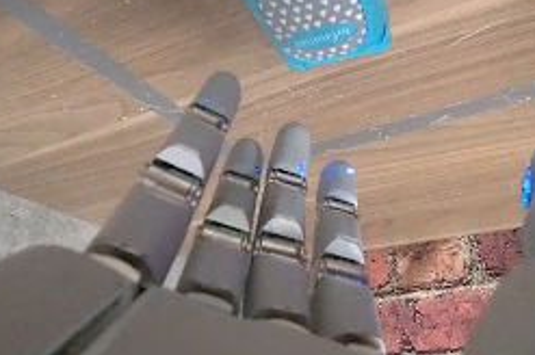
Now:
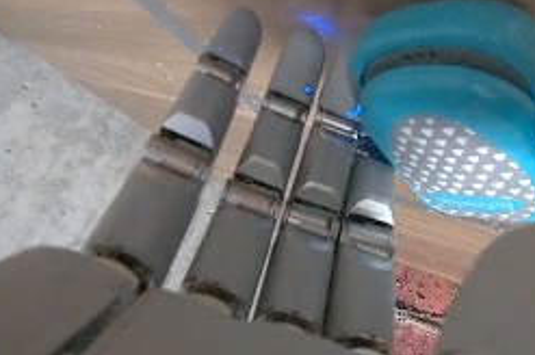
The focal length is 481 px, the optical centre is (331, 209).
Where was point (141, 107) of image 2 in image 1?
[50, 175]
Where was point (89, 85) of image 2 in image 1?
out of view
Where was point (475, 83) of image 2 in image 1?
out of view
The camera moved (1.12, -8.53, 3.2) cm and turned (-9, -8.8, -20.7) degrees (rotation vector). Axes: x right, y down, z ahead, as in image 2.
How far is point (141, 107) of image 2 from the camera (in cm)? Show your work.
Match in image 1: (50, 175)
Lens distortion: small, but non-square pixels can throw off triangulation
Estimated depth ~ 38.4 cm
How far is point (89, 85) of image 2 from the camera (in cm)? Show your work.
Match in image 1: out of view, so can't triangulate
Estimated depth ~ 39.7 cm
